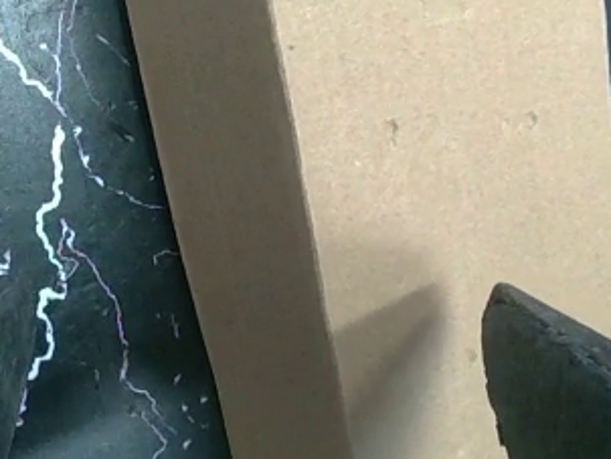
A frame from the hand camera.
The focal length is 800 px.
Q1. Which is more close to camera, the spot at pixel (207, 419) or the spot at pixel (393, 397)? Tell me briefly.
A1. The spot at pixel (393, 397) sits closer.

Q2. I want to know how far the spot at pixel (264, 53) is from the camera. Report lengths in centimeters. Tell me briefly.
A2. About 13.5 centimeters from the camera.

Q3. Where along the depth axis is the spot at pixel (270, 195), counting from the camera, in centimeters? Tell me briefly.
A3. Roughly 14.6 centimeters from the viewpoint.

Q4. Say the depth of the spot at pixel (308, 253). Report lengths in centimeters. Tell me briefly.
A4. About 14.2 centimeters from the camera.

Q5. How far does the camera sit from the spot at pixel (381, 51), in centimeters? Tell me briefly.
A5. The depth is 14.5 centimeters.

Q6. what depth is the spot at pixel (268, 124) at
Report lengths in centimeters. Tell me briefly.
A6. The camera is 14.0 centimeters from the spot at pixel (268, 124).

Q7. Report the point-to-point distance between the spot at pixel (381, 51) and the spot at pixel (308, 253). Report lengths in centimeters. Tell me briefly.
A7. About 3.9 centimeters.

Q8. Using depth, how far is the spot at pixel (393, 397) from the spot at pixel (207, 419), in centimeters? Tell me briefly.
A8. Looks like 5.9 centimeters.

